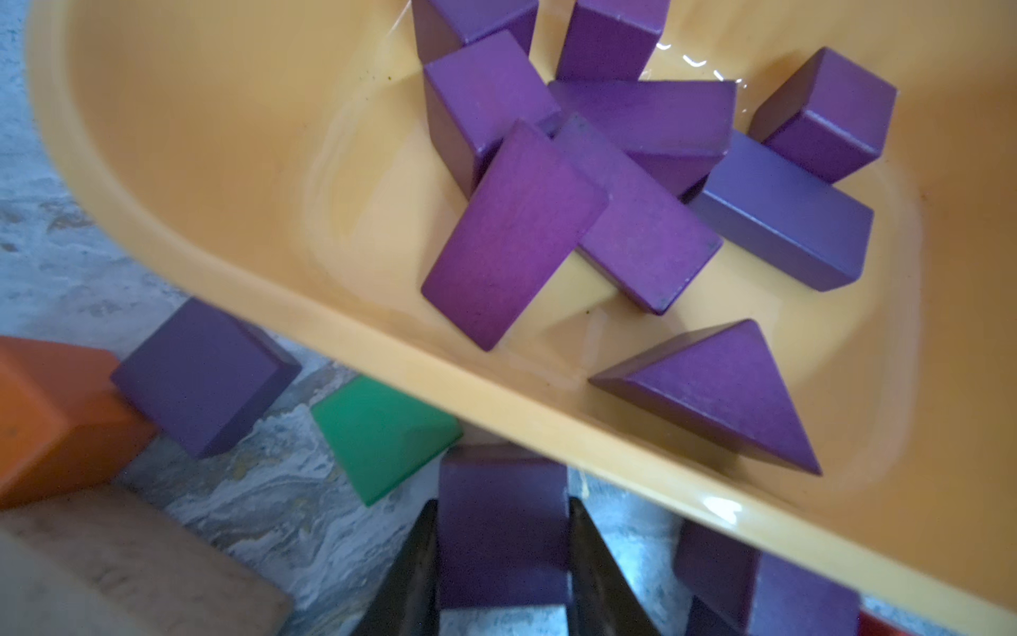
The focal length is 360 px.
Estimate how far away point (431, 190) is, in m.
0.122
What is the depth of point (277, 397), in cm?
10.6
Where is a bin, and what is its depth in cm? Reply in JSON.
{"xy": [164, 138], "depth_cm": 6.7}
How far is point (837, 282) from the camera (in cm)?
12.4
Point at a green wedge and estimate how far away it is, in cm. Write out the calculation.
Position in the image: (380, 435)
Edges: (355, 378), (417, 471)
Size in pixels = √((417 − 355)² + (471 − 378)²) = 112 px
Real size ≈ 2.9 cm
Distance = focal length × real size / size in pixels = 360 × 2.9 / 112 = 9.3 cm
